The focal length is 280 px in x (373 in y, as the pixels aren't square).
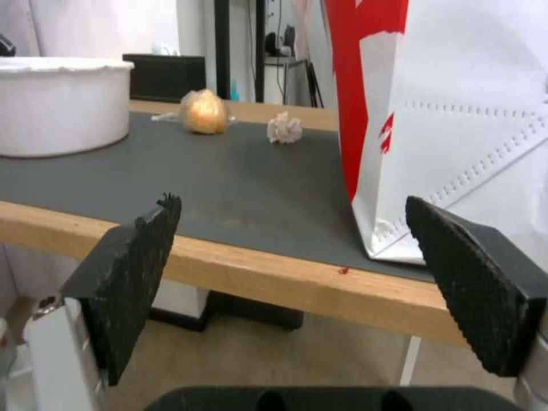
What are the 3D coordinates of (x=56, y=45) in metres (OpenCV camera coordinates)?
(-0.754, -0.415, 0.949)

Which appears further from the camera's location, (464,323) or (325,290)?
(325,290)

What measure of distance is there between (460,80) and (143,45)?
3.152 feet

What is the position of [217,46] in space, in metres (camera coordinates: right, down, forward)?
(-0.208, -0.434, 1.006)

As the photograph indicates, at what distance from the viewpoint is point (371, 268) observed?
22.2 cm

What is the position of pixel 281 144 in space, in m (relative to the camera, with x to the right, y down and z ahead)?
(0.012, -0.080, 0.487)

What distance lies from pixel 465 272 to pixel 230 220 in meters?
0.215

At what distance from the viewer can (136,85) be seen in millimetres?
818

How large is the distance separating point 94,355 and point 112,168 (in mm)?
341

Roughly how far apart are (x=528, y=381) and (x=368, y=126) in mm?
173

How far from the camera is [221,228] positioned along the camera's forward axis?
0.264 meters

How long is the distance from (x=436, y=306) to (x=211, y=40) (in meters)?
1.122

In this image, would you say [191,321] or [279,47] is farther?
[279,47]

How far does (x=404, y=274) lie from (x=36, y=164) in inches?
17.42

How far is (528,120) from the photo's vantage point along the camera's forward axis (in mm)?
174

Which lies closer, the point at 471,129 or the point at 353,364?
the point at 471,129

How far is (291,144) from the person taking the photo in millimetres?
489

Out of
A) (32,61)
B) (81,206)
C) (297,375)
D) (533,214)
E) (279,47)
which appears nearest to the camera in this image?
(533,214)

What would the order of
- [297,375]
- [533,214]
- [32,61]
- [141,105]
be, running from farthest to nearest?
1. [297,375]
2. [141,105]
3. [32,61]
4. [533,214]

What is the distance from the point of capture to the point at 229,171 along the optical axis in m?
0.379

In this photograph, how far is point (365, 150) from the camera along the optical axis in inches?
9.03

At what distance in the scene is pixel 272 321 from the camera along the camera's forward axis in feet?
4.002

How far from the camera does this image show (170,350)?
108.2 centimetres
